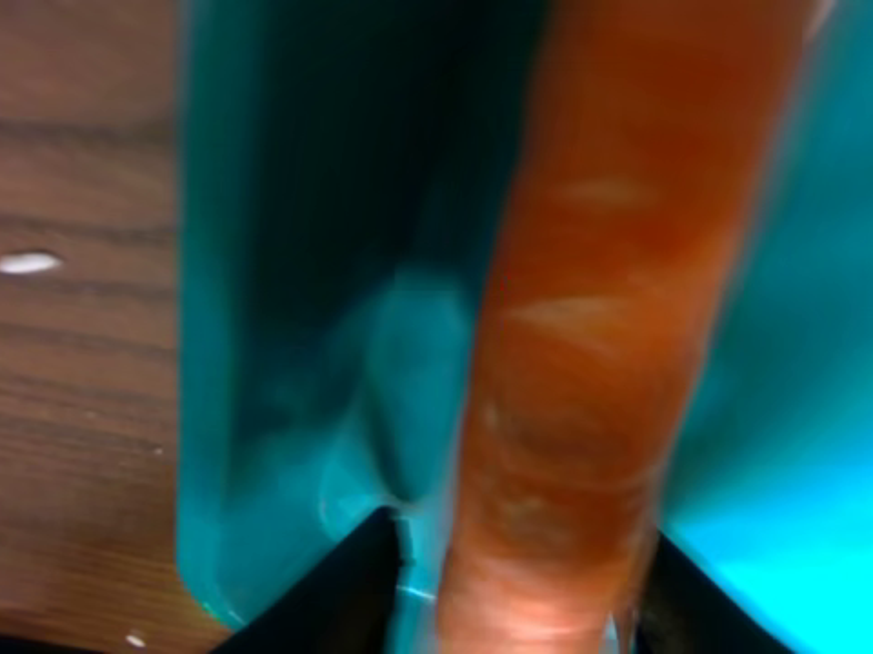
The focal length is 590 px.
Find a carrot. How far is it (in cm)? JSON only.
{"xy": [564, 346], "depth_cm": 6.1}
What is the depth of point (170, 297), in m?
0.071
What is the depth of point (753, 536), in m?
0.092
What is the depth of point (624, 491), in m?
0.070
